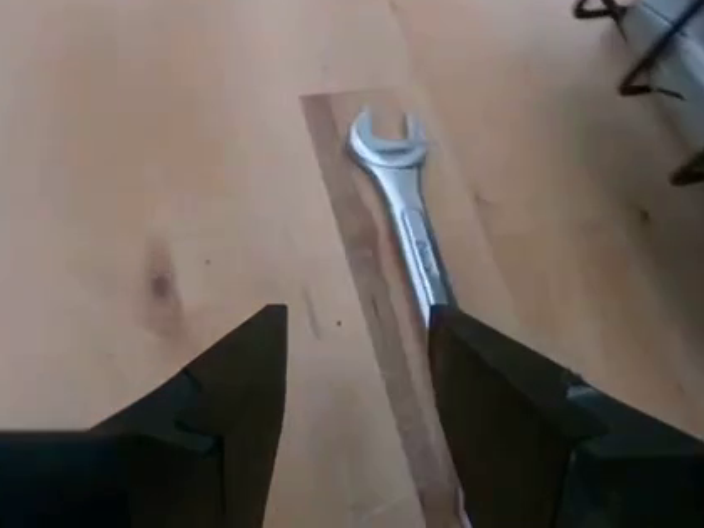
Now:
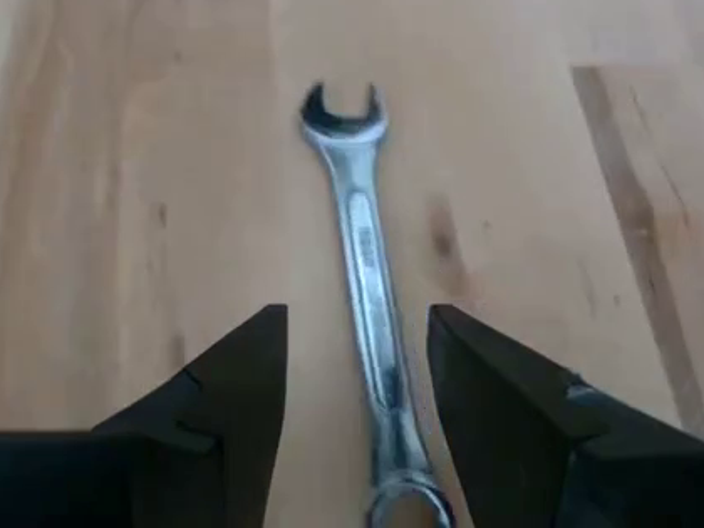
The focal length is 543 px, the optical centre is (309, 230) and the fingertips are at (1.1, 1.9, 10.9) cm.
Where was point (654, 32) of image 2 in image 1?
[383, 57]
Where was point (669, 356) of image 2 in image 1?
[389, 376]
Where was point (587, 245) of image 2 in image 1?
[311, 271]
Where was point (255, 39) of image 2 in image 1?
out of view
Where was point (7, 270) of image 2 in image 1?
out of view
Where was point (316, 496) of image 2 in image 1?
out of view
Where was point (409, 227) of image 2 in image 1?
[124, 271]
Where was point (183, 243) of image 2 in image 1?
out of view
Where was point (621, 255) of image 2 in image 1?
[345, 278]
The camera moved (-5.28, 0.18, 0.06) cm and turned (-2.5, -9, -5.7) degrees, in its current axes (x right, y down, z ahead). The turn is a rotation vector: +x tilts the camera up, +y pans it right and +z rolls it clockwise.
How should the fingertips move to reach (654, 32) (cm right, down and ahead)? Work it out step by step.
In image 1: (383, 57)
Lens distortion: small
Without the rotation = (383, 57) rotated by (2.5, 9, 5.7) degrees = (494, 36)
Parallax in x = 494 − 654 = -160 px
Pixels from centre = 494 − 309 = 185 px
Depth = (focal length × move right − pixels from centre × move ahead) / parallax = (543 × (-5.28) − 185 × 0.06) / (-160) = (-2867.04 − 11.1) / (-160) = -2878.14 / (-160) = 18.0 cm
Right of the camera ≈ 11.6 cm
Down from the camera ≈ -6.6 cm
Offset = (right, down, depth) − fingertips = (11.6, -6.6, 18.0) − (1.1, 1.9, 10.9) = (10.5, -8.5, 7.1) cm
Between the fingers? no
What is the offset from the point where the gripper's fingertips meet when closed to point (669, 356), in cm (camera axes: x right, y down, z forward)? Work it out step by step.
In image 1: (389, 376)
Lens distortion: small
Without the rotation = (389, 376) rotated by (2.5, 9, 5.7) degrees = (463, 367)
Parallax in x = 463 − 669 = -206 px
Pixels from centre = 463 − 309 = 154 px
Depth = (focal length × move right − pixels from centre × move ahead) / parallax = (543 × (-5.28) − 154 × 0.06) / (-206) = (-2867.04 − 9.24) / (-206) = -2876.28 / (-206) = 14.0 cm
Right of the camera = (x − centre x) × depth / focal length = (669 − 309) × 14.0 / 543 = 9.3 cm
Down from the camera = (y − centre y) × depth / focal length = (356 − 230) × 14.0 / 543 = 3.2 cm
Offset = (right, down, depth) − fingertips = (9.3, 3.2, 14.0) − (1.1, 1.9, 10.9) = (8.2, 1.3, 3.1) cm
Between the fingers? no
